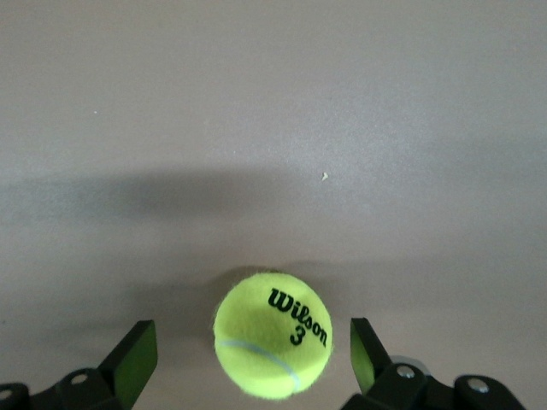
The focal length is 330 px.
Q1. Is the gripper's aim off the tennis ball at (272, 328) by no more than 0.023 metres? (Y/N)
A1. Y

